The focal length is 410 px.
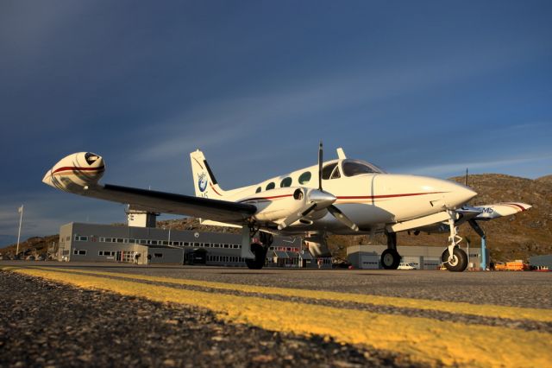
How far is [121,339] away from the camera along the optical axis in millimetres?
2168

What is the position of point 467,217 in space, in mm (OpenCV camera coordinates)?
(8929, 1545, 18938)

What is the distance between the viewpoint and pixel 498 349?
6.05ft

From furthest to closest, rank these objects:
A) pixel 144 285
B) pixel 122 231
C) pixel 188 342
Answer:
pixel 122 231
pixel 144 285
pixel 188 342

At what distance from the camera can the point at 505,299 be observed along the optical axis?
4.30 metres

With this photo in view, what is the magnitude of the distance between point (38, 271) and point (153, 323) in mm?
7313

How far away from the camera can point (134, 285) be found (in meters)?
5.05

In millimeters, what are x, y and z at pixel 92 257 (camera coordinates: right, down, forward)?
(-30482, 12264, 67688)

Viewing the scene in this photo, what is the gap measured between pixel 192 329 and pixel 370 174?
545 inches

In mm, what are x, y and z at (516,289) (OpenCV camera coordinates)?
(3359, 1478, 5691)

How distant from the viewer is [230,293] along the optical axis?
436 centimetres

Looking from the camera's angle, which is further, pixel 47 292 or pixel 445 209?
pixel 445 209

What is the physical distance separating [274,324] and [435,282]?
5.83 meters

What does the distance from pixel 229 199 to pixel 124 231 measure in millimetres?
55871

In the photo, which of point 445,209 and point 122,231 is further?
point 122,231

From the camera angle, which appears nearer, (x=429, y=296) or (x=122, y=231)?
(x=429, y=296)

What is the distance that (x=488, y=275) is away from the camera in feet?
38.4

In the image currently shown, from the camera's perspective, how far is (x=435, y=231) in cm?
1891

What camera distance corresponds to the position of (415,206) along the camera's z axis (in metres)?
14.0

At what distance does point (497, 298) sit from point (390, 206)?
10351mm

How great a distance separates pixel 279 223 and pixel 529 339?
12066mm

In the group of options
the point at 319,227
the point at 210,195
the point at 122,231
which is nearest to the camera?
the point at 319,227

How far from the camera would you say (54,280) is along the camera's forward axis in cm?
630
